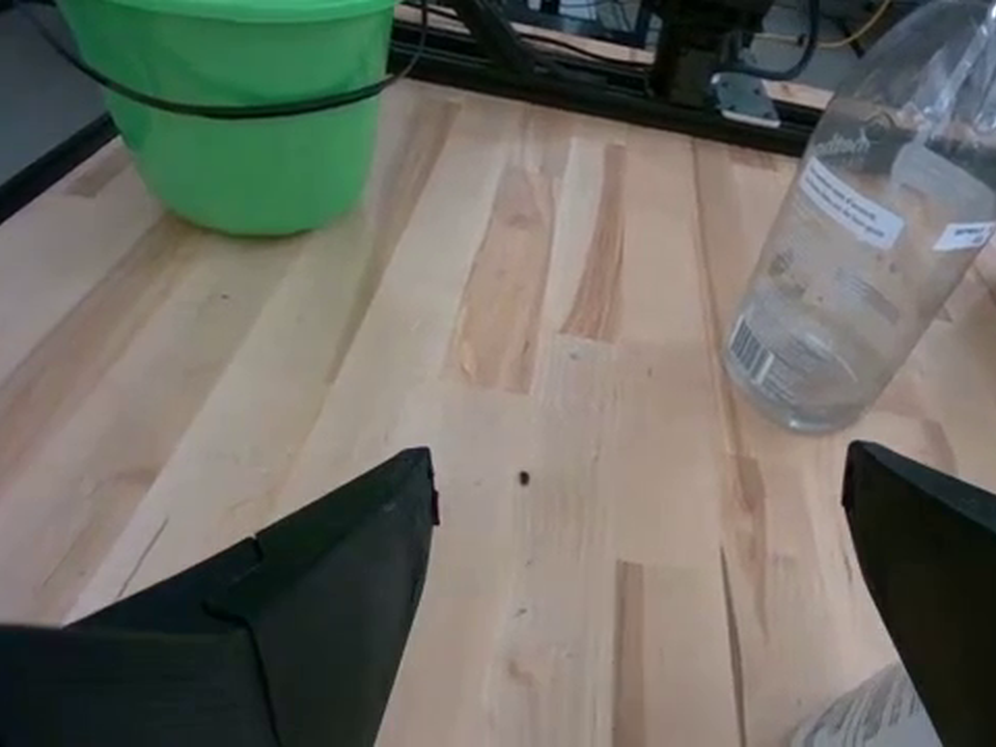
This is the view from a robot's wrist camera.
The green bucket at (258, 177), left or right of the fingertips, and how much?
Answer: Left by 17.3 cm.
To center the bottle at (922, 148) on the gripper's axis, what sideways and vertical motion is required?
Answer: Right by 10.7 cm; up by 4.5 cm.
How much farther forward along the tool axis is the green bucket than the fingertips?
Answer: Approximately 24.1 cm.
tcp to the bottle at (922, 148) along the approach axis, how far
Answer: Approximately 15.7 cm.
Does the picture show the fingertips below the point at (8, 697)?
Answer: No.
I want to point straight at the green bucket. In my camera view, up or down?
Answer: Up.
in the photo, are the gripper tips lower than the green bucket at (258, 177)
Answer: Yes.
